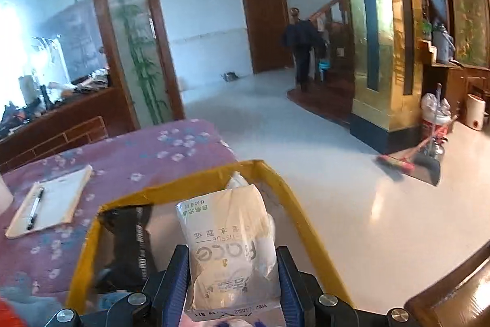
[request] depth of the cream tissue pack
(Unit: cm) A rough figure will do.
[reply] 11
[request] the cream tissue pack how wide
(Unit: cm) A rough figure will do.
[reply] 4
